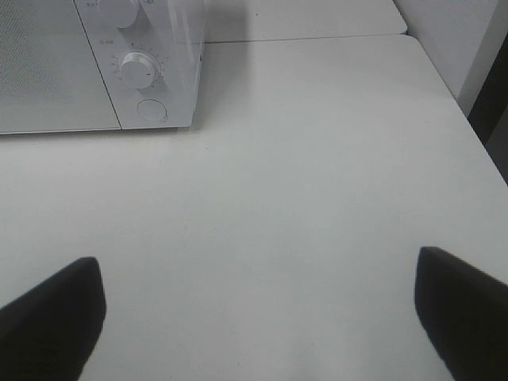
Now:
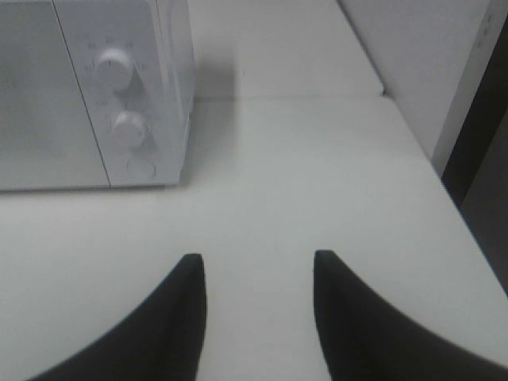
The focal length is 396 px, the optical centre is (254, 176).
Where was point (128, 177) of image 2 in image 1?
[139, 121]
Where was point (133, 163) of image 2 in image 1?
[144, 107]
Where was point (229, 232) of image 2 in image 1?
[244, 177]
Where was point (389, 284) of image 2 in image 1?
[408, 226]
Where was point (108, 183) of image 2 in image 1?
[119, 126]
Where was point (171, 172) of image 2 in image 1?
[184, 114]
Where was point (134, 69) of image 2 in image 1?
[139, 4]
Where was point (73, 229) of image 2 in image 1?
[86, 174]
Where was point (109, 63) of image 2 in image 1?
out of view
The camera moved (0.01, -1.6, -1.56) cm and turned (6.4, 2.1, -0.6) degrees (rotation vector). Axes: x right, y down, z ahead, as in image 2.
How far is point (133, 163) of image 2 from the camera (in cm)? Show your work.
In image 1: (144, 107)
Lens distortion: small
Corrected for the turn = (144, 107) rotated by (-6.4, -2.1, 0.6) degrees = (130, 150)
Shift in y = 150 - 163 = -13 px
Pixels from centre = 150 - 176 = -26 px
Depth = (focal length * move down - pixels from centre * move ahead) / shift = (396 * (-1.6) - (-26) * (-1.56)) / (-13) = (-633.6 - 40.56) / (-13) = -674.16 / (-13) = 51.9 cm
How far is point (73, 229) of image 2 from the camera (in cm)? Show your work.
In image 1: (86, 174)
Lens distortion: small
Corrected for the turn = (86, 174) rotated by (-6.4, -2.1, 0.6) degrees = (67, 217)
Shift in y = 217 - 229 = -12 px
Pixels from centre = 217 - 176 = 41 px
Depth = (focal length * move down - pixels from centre * move ahead) / shift = (396 * (-1.6) - 41 * (-1.56)) / (-12) = (-633.6 - (-63.96)) / (-12) = -569.64 / (-12) = 47.5 cm
